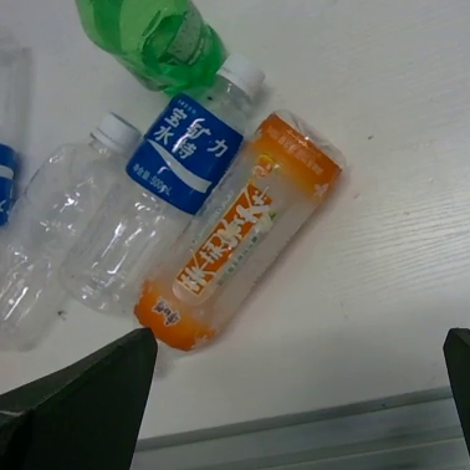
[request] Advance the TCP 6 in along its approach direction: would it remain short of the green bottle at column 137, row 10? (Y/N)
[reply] Y.
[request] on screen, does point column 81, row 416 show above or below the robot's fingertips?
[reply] Below.
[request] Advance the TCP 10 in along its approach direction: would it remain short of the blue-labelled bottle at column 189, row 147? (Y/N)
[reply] N.
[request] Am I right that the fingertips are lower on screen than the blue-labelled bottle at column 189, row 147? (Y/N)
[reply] Y.
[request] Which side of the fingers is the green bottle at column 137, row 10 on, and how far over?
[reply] 4 in to the left.
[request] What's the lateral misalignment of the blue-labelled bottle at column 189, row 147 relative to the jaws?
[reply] 3 in to the left.
